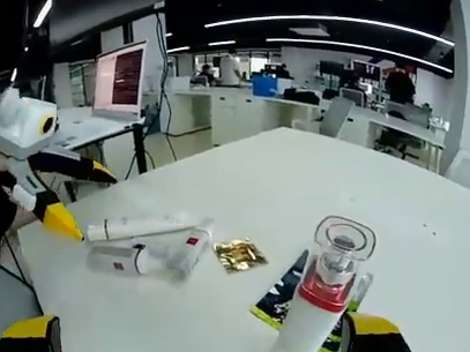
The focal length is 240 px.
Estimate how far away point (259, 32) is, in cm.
444.0
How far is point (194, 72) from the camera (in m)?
4.879
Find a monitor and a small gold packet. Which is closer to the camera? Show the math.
Monitor: at (118, 89), depth ≈ 67.4 cm
Small gold packet: at (239, 255), depth ≈ 35.8 cm
Comparison: 35.8 < 67.4
Closer: small gold packet
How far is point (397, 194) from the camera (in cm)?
50.2
